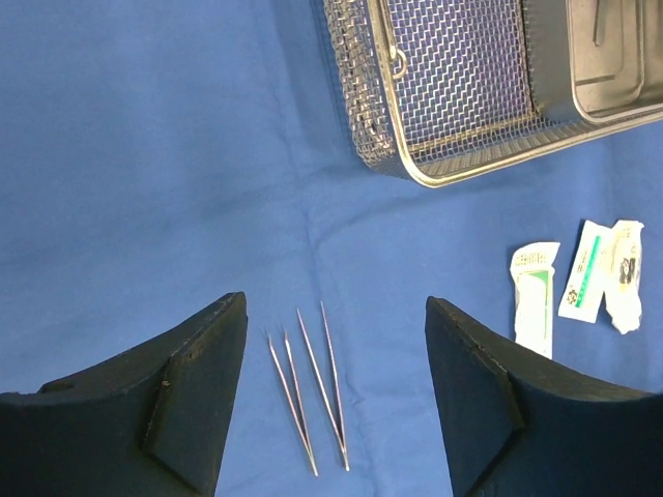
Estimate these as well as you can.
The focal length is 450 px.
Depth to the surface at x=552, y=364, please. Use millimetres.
around 88 millimetres
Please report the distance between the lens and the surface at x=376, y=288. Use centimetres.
around 33 centimetres
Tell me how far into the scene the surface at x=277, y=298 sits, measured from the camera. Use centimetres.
around 30 centimetres
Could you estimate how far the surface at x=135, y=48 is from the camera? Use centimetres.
around 25 centimetres
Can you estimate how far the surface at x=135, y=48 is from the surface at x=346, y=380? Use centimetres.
around 25 centimetres
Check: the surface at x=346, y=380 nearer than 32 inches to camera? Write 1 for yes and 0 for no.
1
